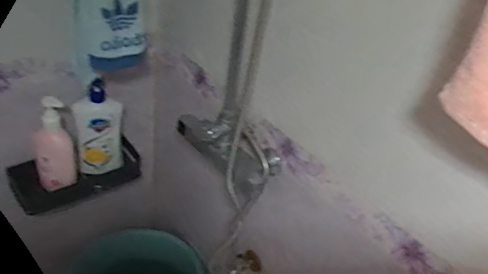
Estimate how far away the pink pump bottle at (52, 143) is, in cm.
111.8
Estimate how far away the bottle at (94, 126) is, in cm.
119.3
